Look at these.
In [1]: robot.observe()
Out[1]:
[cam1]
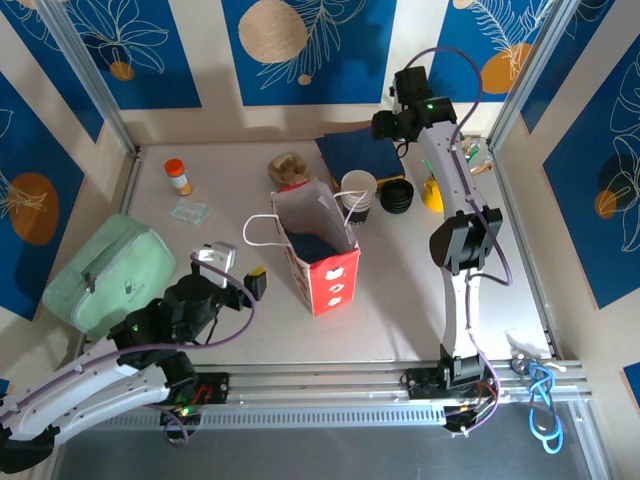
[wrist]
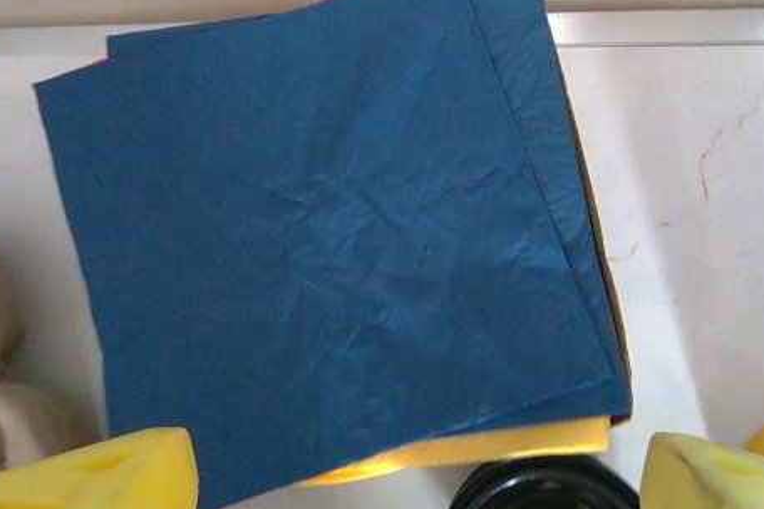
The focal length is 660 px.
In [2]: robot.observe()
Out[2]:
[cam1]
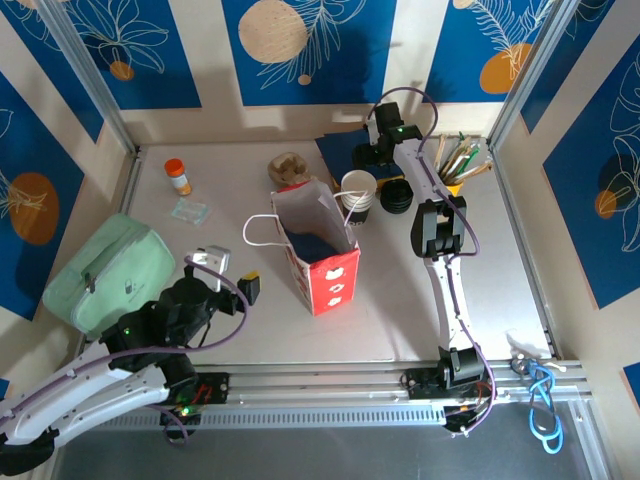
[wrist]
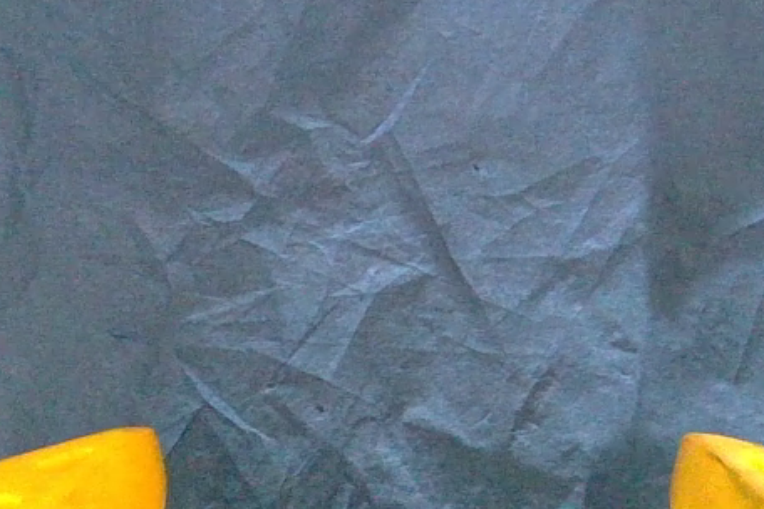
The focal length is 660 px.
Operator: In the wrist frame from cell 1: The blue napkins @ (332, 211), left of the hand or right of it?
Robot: Left
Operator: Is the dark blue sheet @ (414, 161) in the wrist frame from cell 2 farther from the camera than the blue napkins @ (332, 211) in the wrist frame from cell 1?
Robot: No
